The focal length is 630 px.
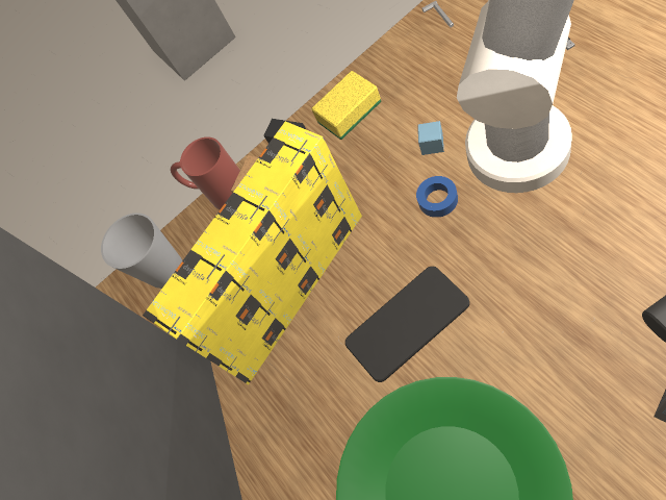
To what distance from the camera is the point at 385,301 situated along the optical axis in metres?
0.837

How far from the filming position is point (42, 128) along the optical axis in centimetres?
225.6

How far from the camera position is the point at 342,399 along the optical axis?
795 millimetres

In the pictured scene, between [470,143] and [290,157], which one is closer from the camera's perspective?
[290,157]

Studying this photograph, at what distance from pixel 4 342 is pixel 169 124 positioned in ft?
5.776

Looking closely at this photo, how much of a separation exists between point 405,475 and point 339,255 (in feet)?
1.005

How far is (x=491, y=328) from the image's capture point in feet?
2.565

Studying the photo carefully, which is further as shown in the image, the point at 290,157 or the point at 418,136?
the point at 418,136

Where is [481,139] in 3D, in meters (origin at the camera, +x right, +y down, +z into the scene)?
(0.203, -0.151, 0.864)

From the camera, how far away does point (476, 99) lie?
0.714 metres

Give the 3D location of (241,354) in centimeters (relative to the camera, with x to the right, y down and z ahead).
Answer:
(-11.5, 13.2, 79.2)

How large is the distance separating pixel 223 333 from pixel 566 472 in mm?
406

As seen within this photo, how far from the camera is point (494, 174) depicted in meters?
0.834

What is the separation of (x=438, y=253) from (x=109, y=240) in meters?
0.464

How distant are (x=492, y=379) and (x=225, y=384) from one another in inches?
13.80

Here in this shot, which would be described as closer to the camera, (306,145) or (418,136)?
(306,145)

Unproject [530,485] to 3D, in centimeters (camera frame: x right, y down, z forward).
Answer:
(21.4, 25.6, 68.7)

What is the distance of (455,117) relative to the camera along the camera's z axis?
93.4 centimetres

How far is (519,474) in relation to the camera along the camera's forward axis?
697 millimetres

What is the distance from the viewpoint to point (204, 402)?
2.312 ft

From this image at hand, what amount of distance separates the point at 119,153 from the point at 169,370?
1.602m
